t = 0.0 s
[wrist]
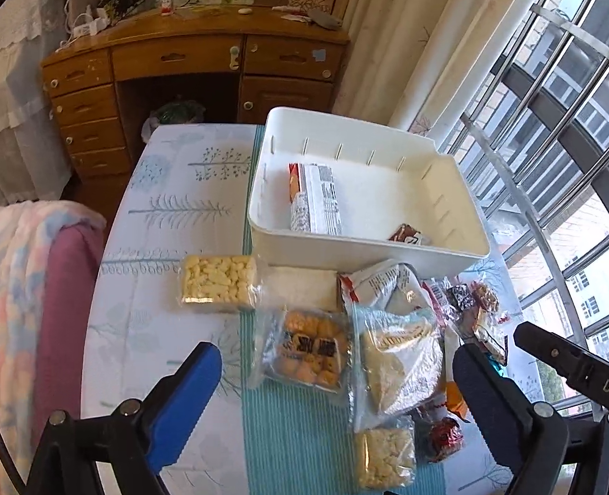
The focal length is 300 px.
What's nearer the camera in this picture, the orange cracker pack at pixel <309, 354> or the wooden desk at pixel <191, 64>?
the orange cracker pack
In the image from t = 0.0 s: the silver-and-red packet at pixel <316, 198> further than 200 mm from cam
yes
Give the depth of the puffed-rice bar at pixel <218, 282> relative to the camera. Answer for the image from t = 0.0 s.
315 mm
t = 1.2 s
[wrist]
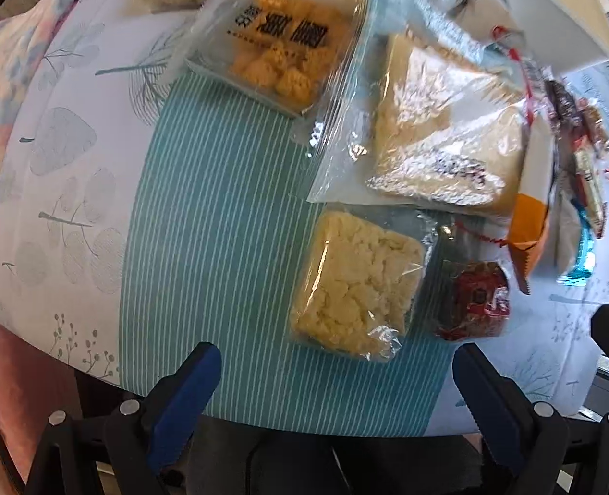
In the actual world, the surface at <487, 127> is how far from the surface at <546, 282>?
141 mm
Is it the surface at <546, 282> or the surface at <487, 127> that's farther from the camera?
the surface at <546, 282>
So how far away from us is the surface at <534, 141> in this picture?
149 mm
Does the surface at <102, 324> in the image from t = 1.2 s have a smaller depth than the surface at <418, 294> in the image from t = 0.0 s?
yes
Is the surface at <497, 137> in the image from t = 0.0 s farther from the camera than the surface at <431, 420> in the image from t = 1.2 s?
yes
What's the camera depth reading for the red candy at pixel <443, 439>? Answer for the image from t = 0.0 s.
256 mm
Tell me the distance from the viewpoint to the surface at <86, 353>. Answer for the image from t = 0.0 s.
271 mm
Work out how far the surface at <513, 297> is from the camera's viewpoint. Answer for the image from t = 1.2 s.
178 mm
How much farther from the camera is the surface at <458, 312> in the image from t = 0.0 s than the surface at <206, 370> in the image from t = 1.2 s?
277 mm
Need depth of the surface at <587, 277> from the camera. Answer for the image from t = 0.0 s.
340 mm
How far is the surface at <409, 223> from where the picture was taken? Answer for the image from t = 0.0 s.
463 mm
